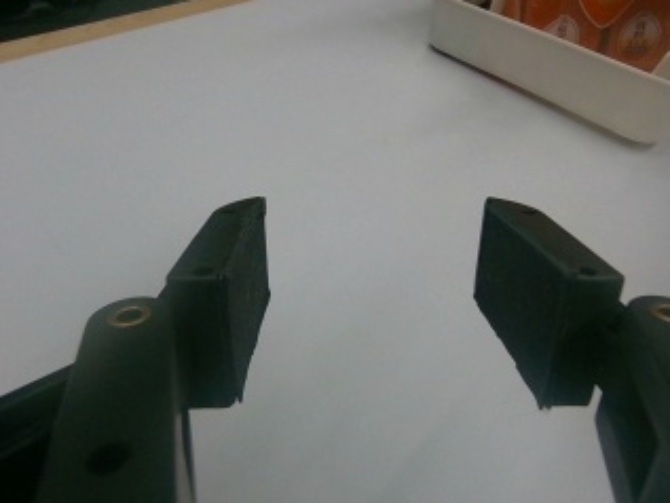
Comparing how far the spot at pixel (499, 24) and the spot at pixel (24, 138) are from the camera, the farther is the spot at pixel (499, 24).
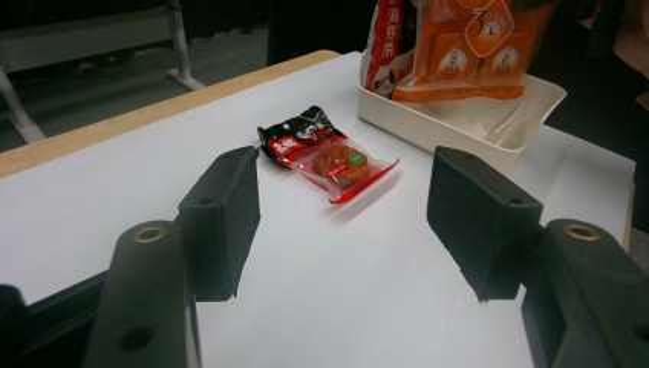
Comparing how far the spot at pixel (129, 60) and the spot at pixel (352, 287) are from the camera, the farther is the spot at pixel (129, 60).
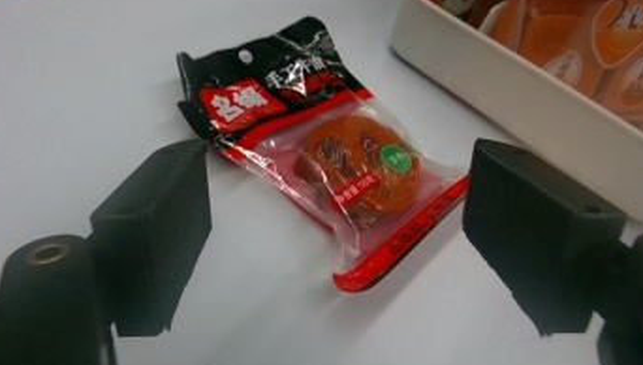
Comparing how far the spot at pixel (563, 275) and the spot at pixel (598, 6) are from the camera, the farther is the spot at pixel (598, 6).
